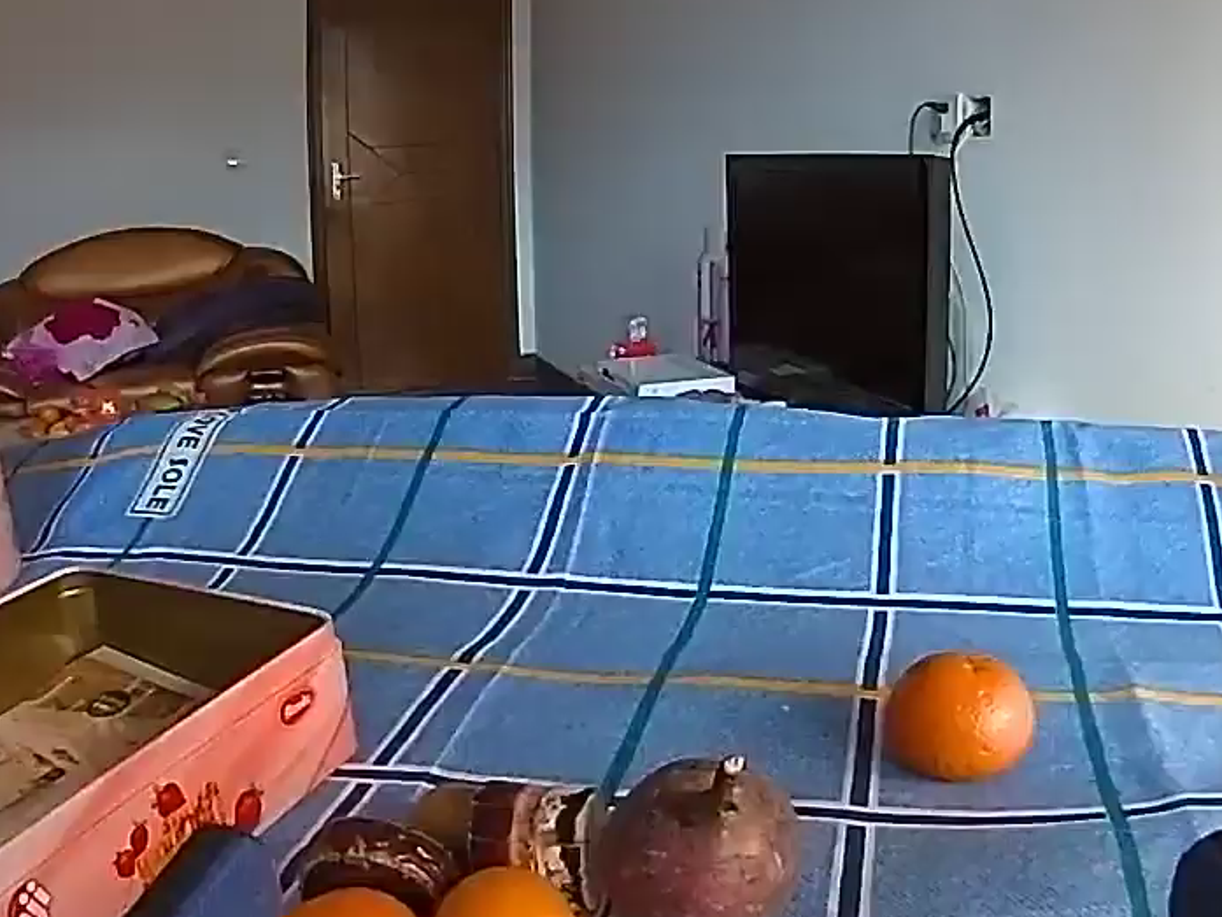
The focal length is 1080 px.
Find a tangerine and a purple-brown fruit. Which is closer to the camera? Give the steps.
Tangerine: pixel (958, 712), depth: about 32.3 cm
Purple-brown fruit: pixel (695, 863), depth: about 24.1 cm
Depths: 24.1 < 32.3
Closer: purple-brown fruit
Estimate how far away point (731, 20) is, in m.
2.54
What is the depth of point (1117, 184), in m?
1.48
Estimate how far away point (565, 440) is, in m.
0.54
